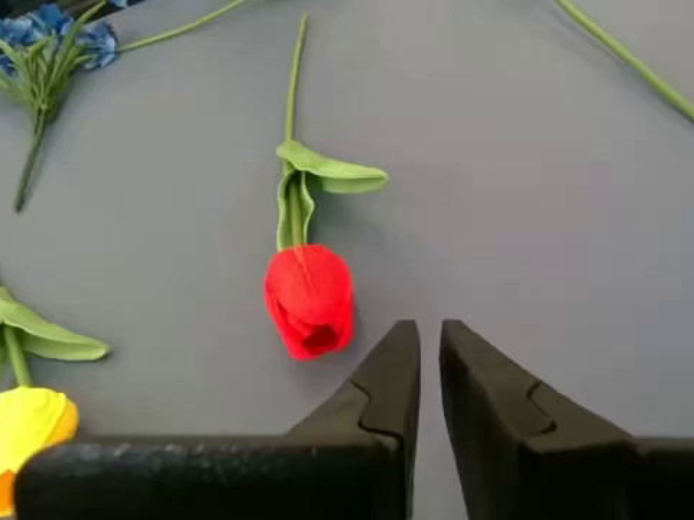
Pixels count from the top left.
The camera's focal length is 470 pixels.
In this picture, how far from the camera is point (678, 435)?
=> 4.9 in
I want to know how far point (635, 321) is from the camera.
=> 5.8 in
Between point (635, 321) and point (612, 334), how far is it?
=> 0.4 in
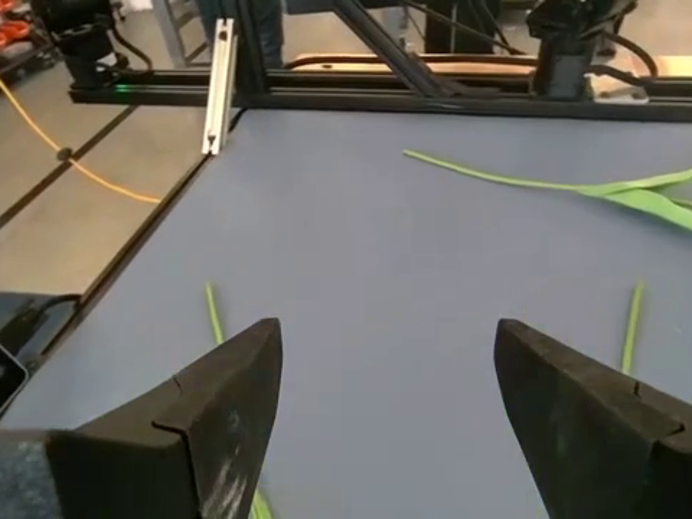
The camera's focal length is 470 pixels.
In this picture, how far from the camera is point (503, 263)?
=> 14.0 in
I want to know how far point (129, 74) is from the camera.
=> 25.7 in
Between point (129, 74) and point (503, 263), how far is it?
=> 22.9 in
